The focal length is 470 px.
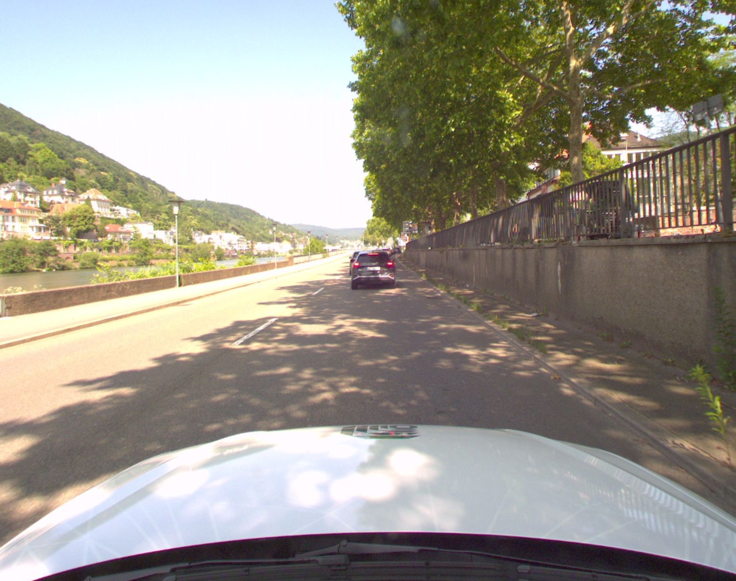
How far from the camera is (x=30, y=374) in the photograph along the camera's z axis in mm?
6548

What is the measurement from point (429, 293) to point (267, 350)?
9.94 meters

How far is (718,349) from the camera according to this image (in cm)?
447

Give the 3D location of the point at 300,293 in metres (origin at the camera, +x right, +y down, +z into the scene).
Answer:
(-2.56, 0.06, 17.84)

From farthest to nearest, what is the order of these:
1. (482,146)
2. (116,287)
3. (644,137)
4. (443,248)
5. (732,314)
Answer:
(644,137) > (443,248) > (482,146) > (116,287) > (732,314)

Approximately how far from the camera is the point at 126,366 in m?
6.80

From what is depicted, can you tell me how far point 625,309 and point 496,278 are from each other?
6.98 meters

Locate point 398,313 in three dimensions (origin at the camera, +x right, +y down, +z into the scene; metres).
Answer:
(0.75, 0.53, 11.64)

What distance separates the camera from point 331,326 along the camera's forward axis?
31.8 feet

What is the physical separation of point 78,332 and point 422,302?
28.6 ft

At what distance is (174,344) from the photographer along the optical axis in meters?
8.26

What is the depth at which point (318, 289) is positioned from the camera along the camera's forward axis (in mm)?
18822

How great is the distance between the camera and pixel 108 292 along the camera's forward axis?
17260 mm

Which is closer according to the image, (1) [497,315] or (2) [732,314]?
(2) [732,314]

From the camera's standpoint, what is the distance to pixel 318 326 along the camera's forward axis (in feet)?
31.7

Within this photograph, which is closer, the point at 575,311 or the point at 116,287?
the point at 575,311

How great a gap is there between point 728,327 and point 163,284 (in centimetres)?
2134

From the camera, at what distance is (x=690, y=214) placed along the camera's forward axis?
5.14 m

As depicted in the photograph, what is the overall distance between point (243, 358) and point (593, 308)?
211 inches

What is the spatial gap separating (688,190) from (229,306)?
12330mm

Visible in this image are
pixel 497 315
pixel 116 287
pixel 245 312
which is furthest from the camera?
pixel 116 287

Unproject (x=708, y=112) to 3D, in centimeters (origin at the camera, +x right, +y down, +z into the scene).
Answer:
(633, -327, 839)

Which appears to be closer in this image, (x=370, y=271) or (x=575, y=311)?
(x=575, y=311)
